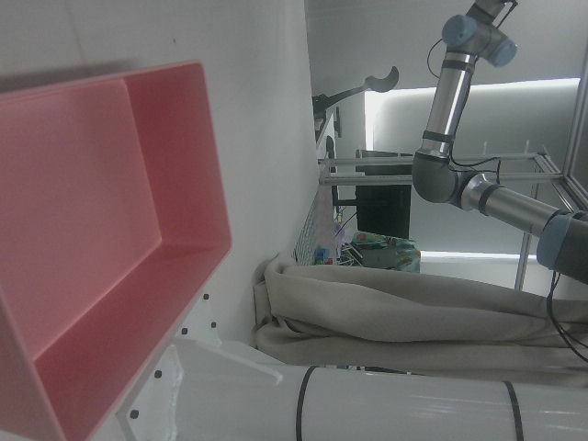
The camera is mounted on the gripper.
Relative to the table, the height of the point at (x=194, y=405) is 4.5 centimetres.
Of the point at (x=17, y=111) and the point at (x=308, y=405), the point at (x=17, y=111) is lower.
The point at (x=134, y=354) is 8.6 centimetres above the table.
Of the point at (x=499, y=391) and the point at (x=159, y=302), the point at (x=159, y=302) is lower.
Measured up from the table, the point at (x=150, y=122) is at 2.4 centimetres.
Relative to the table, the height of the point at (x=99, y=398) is 8.7 centimetres.
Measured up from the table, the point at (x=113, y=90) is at 0.0 centimetres.
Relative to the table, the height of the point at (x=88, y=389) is 7.1 centimetres.
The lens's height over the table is 31.8 centimetres.
